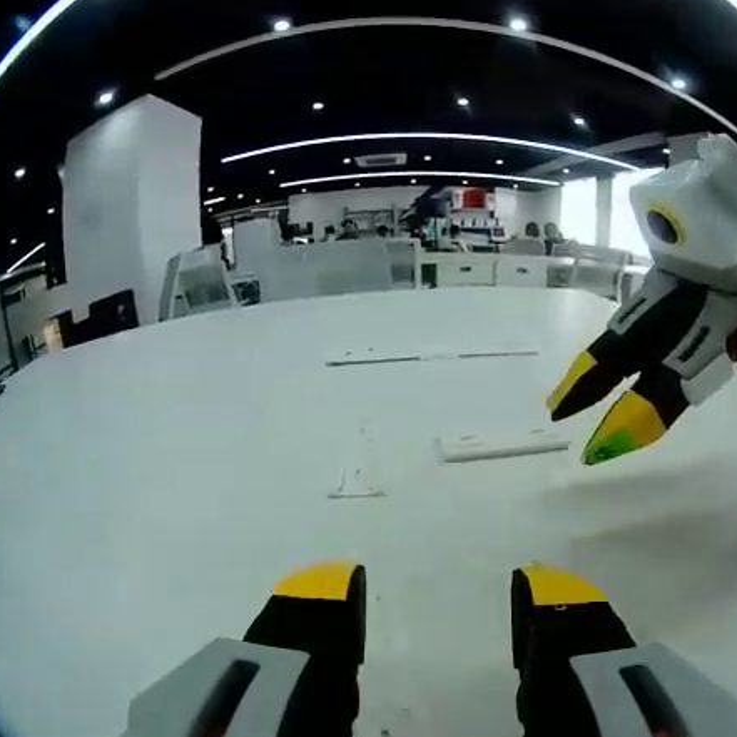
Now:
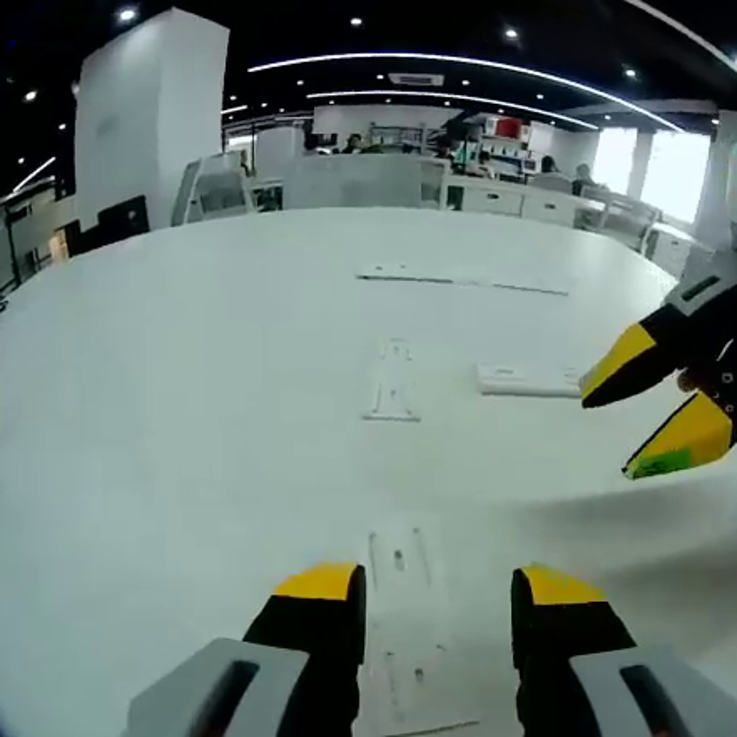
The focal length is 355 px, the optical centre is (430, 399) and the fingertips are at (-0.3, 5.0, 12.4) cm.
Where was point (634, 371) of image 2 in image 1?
[586, 388]
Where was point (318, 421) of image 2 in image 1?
[287, 503]
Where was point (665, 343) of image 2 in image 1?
[605, 360]
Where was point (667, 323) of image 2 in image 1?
[606, 344]
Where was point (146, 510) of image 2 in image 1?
[131, 581]
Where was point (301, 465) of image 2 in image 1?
[271, 543]
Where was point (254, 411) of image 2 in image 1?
[229, 496]
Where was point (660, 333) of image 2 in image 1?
[601, 353]
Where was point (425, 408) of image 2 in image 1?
[389, 482]
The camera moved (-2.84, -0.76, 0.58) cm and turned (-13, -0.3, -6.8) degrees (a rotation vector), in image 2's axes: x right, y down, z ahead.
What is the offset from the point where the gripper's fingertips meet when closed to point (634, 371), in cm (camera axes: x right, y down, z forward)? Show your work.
In image 1: (586, 388)
Lens distortion: too large to triangulate
Estimated depth ≈ 15.1 cm
Right of the camera ≈ 9.8 cm
Down from the camera ≈ -1.4 cm
From the fingertips = (right, down, depth) - fingertips = (9.8, -1.4, 15.1) - (-0.3, 5.0, 12.4) = (10.1, -6.4, 2.7) cm
Between the fingers? no
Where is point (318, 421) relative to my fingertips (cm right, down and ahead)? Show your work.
In image 1: (287, 503)
Lens distortion: too large to triangulate
Estimated depth ≈ 22.9 cm
Right of the camera ≈ -7.5 cm
Down from the camera ≈ 1.5 cm
From the fingertips = (right, down, depth) - fingertips = (-7.5, 1.5, 22.9) - (-0.3, 5.0, 12.4) = (-7.2, -3.5, 10.5) cm
Between the fingers? no
